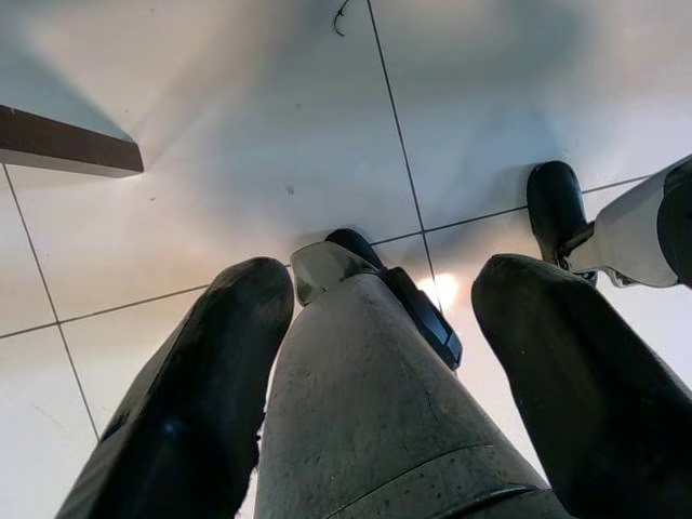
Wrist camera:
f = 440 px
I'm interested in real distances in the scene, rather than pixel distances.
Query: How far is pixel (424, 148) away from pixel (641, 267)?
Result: 31.5 cm
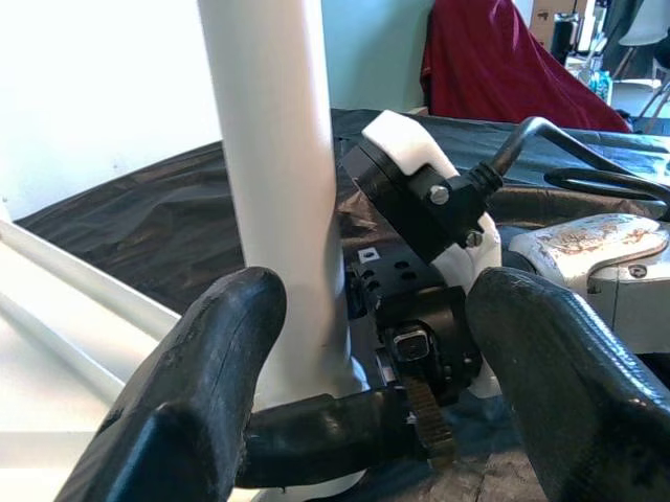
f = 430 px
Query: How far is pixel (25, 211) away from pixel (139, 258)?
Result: 32.8 cm
